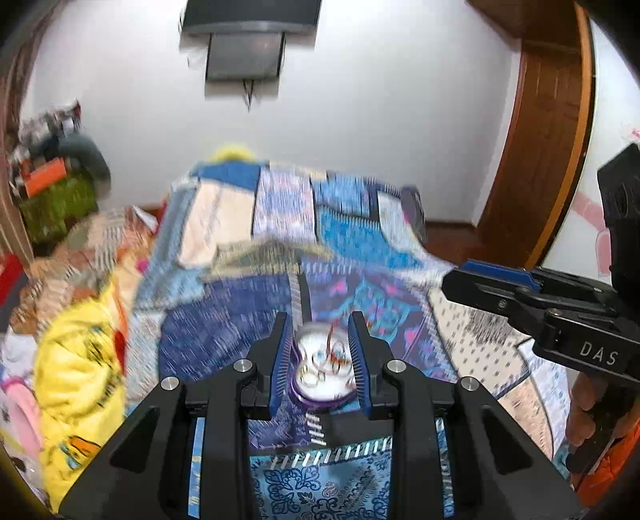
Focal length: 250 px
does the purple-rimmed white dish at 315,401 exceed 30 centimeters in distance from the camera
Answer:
no
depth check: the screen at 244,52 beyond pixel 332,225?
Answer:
yes
